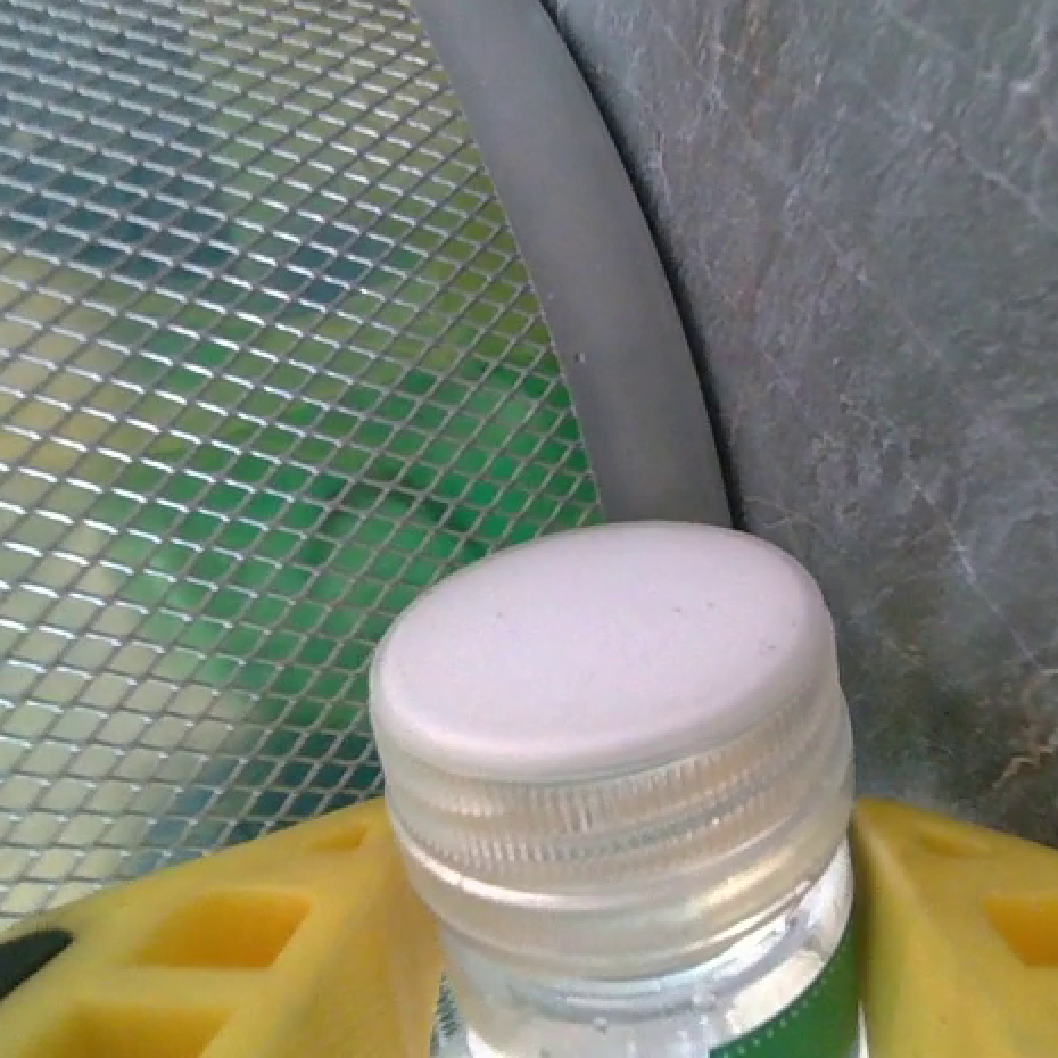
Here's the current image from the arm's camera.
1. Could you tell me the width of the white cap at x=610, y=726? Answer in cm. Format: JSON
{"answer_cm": 3.8}
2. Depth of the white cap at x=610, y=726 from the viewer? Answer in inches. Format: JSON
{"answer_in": 2.6}
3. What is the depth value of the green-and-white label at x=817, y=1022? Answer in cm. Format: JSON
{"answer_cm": 7.7}
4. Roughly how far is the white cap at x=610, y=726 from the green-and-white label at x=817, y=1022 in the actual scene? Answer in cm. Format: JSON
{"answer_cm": 3.6}
